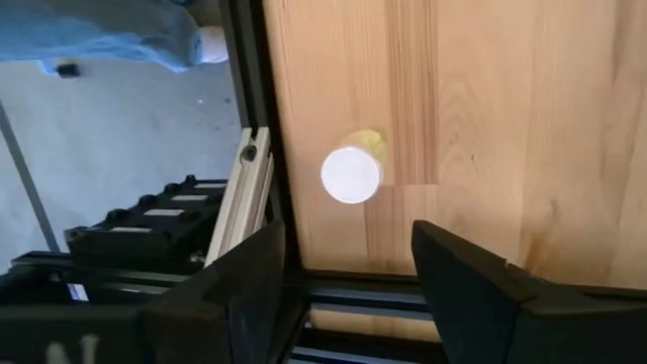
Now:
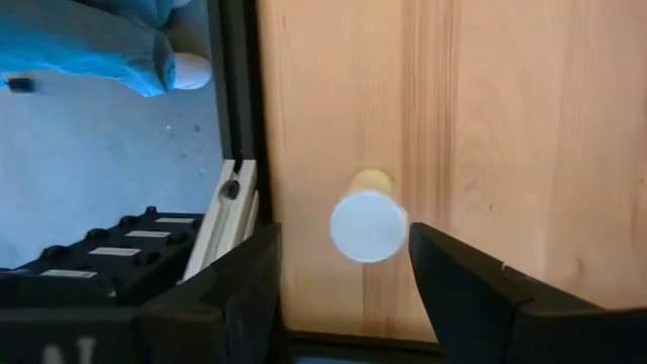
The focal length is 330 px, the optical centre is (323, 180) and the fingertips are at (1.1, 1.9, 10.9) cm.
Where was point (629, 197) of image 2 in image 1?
[598, 142]
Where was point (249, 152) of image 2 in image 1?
[262, 119]
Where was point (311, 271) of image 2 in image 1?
[320, 220]
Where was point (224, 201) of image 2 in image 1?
[244, 163]
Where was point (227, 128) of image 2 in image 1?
[244, 101]
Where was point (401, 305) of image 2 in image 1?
[399, 246]
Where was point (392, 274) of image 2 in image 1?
[389, 219]
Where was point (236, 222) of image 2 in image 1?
[253, 181]
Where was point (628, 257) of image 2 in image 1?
[597, 196]
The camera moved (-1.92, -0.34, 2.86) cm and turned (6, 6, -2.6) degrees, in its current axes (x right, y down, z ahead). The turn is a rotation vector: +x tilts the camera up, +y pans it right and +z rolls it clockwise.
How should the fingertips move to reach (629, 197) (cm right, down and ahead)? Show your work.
Same point in image 1: (598, 142)
Lens distortion: small
Corrected for the turn = (598, 142) rotated by (-6, -6, 2.6) degrees = (543, 189)
Shift in x = 543 - 629 = -86 px
Pixels from centre = 543 - 323 = 220 px
Depth = (focal length * move right - pixels from centre * move ahead) / shift = (330 * (-1.92) - 220 * 2.86) / (-86) = (-633.6 - 629.2) / (-86) = -1262.8 / (-86) = 14.7 cm
Right of the camera ≈ 13.8 cm
Down from the camera ≈ 0.8 cm
From the fingertips = (right, down, depth) - fingertips = (13.8, 0.8, 14.7) - (1.1, 1.9, 10.9) = (12.7, -1.1, 3.8) cm
Would the fingertips close on that exact spot? no
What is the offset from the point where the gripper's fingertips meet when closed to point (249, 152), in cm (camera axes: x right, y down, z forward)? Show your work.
Same point in image 1: (262, 119)
Lens distortion: small
Corrected for the turn = (262, 119) rotated by (-6, -6, 2.6) degrees = (229, 150)
Shift in x = 229 - 249 = -20 px
Pixels from centre = 229 - 323 = -94 px
Depth = (focal length * move right - pixels from centre * move ahead) / shift = (330 * (-1.92) - (-94) * 2.86) / (-20) = (-633.6 - (-268.84)) / (-20) = -364.76 / (-20) = 18.2 cm
Right of the camera = (x - centre x) * depth / focal length = (249 - 323) * 18.2 / 330 = -4.1 cm
Down from the camera = (y - centre y) * depth / focal length = (152 - 180) * 18.2 / 330 = -1.5 cm
From the fingertips = (right, down, depth) - fingertips = (-4.1, -1.5, 18.2) - (1.1, 1.9, 10.9) = (-5.2, -3.4, 7.3) cm
Would the fingertips close on that exact spot? no
